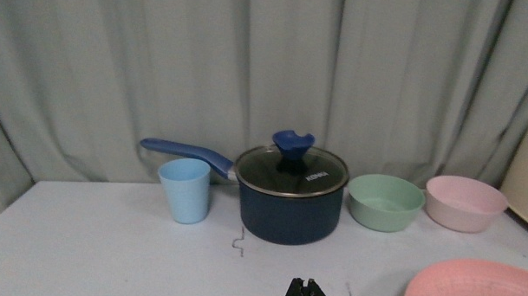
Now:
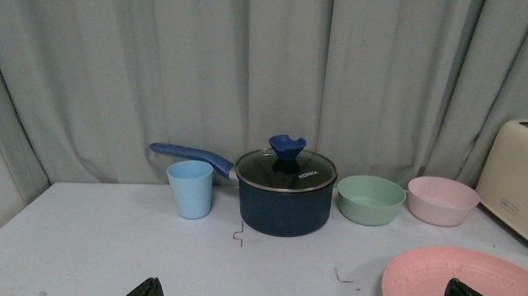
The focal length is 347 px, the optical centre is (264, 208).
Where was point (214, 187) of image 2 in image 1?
[212, 186]
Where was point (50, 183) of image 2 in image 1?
[34, 181]
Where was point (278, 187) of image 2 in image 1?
[283, 191]
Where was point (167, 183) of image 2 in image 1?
[160, 183]
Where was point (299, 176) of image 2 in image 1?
[306, 178]
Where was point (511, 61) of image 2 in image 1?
out of view
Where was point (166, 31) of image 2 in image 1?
[154, 12]
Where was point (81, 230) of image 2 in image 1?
[64, 237]
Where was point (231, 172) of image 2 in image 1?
[231, 172]
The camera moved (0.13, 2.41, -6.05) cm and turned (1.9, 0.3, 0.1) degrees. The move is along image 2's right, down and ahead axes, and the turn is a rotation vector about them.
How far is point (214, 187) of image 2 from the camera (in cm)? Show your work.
Same point in image 1: (212, 186)
Lens distortion: small
Without the rotation = (212, 186) rotated by (-1.9, -0.3, -0.1) degrees = (210, 198)
Parallax in y = 198 - 187 = 11 px
Pixels from centre = 198 - 208 = -10 px
Depth = (focal length * move down - pixels from centre * move ahead) / parallax = (347 * 2.41 - (-10) * (-6.05)) / 11 = (836.27 - 60.5) / 11 = 775.77 / 11 = 70.5 cm
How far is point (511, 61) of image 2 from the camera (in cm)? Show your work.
Same point in image 1: out of view, so can't triangulate
Depth ≈ 55.5 cm
